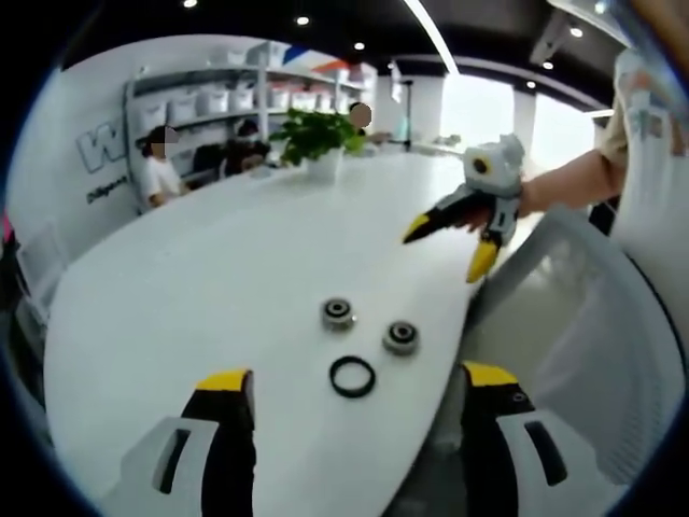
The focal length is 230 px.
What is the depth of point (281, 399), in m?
0.189
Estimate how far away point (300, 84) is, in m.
2.489
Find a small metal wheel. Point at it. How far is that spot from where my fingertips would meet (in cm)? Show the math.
Where the fingertips would meet: at (357, 371), depth ≈ 11.6 cm
Small metal wheel: at (401, 339), depth ≈ 23.0 cm
Ahead = object depth - fingertip depth = 23.0 - 11.6 = 11.4 cm
Right of the fingertips ≈ 4.9 cm
Down from the fingertips ≈ 2.1 cm
Straight-line distance = sqrt(ahead^2 + right^2 + down^2) = sqrt(11.4^2 + 4.9^2 + 2.1^2) = 12.6 cm
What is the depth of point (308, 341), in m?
0.250
